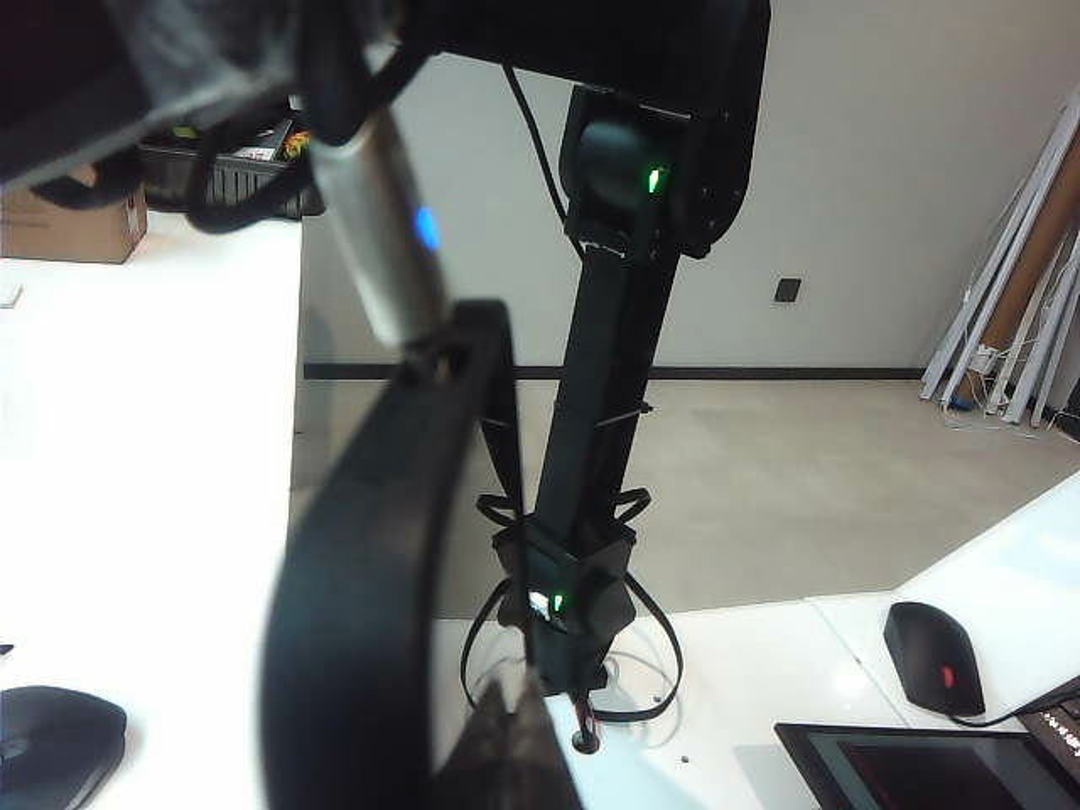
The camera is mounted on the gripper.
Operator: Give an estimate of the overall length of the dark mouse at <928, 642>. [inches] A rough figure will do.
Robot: 4 inches
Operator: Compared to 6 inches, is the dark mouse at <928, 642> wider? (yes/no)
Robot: no
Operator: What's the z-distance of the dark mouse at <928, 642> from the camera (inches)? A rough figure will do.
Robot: 25 inches
